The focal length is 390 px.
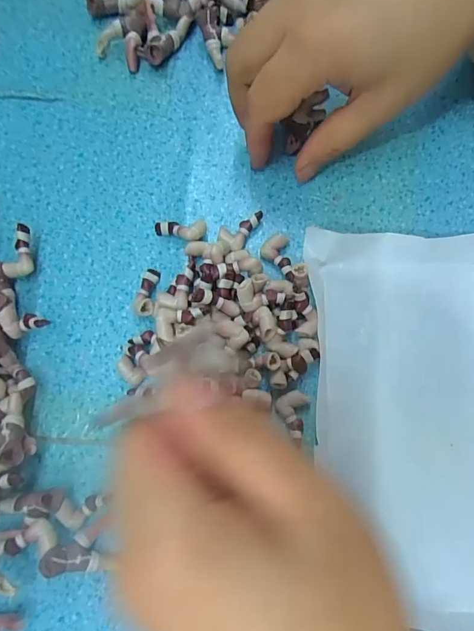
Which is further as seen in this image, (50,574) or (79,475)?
(79,475)

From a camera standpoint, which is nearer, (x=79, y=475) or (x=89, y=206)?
(x=79, y=475)

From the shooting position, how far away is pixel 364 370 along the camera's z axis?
20.3cm

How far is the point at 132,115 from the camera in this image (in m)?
0.268

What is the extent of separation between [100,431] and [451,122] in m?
0.277

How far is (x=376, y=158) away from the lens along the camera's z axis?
24.3cm

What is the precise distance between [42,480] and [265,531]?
0.158 metres

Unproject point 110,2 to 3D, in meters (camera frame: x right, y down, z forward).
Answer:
(-0.078, -0.195, 0.283)

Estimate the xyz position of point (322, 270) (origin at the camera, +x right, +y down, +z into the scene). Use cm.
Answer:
(5.0, -2.3, 22.3)

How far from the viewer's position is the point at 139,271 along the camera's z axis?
0.234m

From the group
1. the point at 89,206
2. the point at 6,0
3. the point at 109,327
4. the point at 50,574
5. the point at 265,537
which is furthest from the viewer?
the point at 6,0

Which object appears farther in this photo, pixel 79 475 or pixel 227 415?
pixel 79 475

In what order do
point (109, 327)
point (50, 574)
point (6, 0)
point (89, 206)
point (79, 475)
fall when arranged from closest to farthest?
point (50, 574), point (79, 475), point (109, 327), point (89, 206), point (6, 0)

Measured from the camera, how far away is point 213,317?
0.209 m

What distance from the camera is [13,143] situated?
26.8 centimetres

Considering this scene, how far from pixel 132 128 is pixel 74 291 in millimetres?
110

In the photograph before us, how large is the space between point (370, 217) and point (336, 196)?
0.024 m

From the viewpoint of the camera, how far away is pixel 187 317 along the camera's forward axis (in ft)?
0.669

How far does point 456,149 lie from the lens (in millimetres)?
243

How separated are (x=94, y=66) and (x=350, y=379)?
10.09 inches

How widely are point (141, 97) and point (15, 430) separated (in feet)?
0.699

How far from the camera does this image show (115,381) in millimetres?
216

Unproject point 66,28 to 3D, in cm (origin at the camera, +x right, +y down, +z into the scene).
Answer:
(-10.9, -18.4, 29.2)
